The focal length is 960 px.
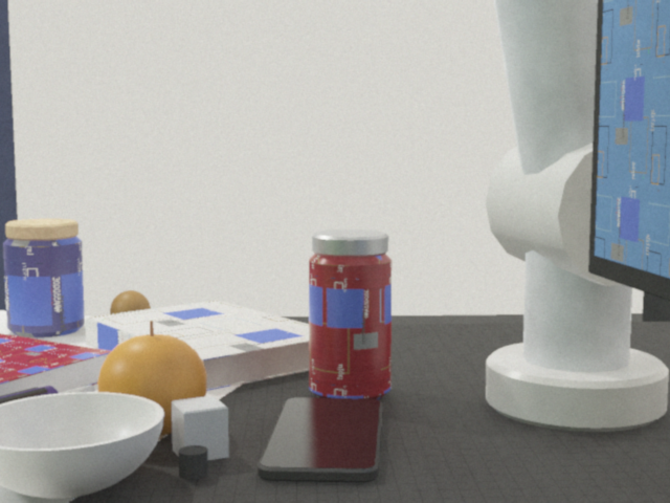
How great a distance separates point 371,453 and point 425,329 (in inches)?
15.69

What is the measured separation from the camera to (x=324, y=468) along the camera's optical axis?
1.823ft

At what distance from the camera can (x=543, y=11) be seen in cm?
62.7

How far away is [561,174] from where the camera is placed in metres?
0.630

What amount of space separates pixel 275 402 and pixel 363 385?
68 millimetres

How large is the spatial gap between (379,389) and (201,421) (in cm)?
17.0

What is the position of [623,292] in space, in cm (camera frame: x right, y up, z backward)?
(20.1, -2.9, -66.6)

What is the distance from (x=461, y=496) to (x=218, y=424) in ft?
0.510

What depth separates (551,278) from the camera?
0.665 meters

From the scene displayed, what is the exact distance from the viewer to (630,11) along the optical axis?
0.515 metres

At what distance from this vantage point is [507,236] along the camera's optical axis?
0.703m

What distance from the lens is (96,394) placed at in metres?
0.603

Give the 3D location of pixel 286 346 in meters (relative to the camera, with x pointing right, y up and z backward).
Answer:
(-0.040, -0.078, -0.793)

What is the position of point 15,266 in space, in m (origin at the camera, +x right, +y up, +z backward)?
(-0.305, -0.014, -0.924)

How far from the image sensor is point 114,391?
0.612 metres

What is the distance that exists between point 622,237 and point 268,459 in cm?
24.1

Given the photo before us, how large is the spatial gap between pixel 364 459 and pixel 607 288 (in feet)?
0.705

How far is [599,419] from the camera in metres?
0.640
